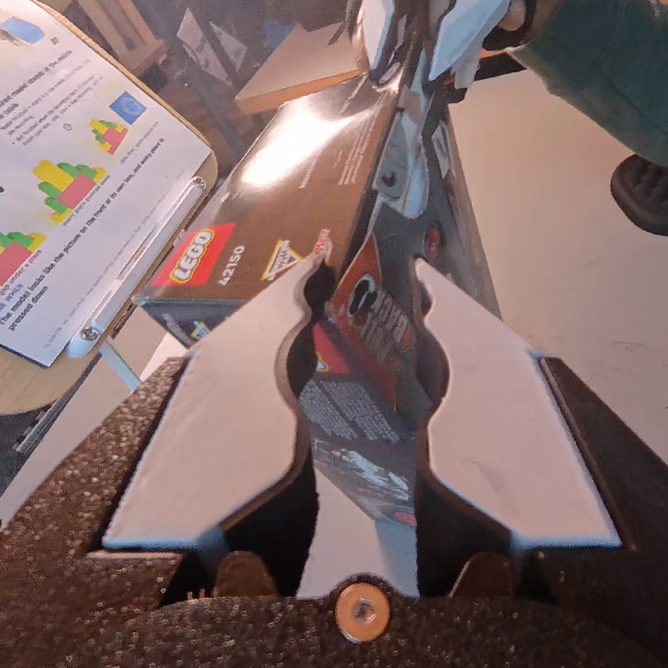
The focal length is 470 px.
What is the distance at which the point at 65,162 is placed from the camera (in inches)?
16.60

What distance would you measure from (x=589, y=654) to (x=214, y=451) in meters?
0.057

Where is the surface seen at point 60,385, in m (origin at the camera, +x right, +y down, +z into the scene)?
(-0.207, 0.038, 0.383)

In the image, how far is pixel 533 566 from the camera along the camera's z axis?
6.2 centimetres

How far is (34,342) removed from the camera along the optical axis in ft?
1.224

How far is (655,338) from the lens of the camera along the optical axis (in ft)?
1.162

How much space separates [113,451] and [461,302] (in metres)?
0.078

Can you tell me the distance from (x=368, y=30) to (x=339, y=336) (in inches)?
5.76

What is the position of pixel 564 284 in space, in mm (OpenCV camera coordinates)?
(217, -47, 421)

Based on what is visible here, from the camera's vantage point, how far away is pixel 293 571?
35.6 cm

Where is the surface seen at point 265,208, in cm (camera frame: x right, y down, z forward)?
(-2.6, -4.9, 18.3)

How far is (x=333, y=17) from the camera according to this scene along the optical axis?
99.5cm

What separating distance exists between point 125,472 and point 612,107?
16.96 inches

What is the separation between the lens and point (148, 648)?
0.053m

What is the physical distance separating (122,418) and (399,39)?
0.202 meters

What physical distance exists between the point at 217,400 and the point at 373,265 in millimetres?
88

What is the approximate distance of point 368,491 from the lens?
0.922ft

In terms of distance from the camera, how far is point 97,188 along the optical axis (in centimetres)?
43.3
